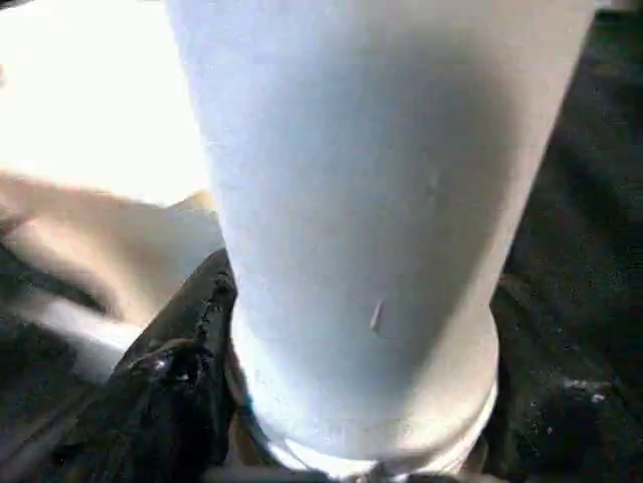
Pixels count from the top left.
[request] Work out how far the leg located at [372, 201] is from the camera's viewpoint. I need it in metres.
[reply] 0.046 m
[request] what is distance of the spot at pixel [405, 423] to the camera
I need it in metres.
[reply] 0.065 m
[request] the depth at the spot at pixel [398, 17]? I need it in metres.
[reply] 0.038 m
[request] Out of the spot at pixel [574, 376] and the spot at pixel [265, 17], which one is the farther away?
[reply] the spot at pixel [574, 376]
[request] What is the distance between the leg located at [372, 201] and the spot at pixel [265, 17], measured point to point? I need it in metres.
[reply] 0.022 m
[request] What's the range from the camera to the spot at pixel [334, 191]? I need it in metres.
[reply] 0.046 m
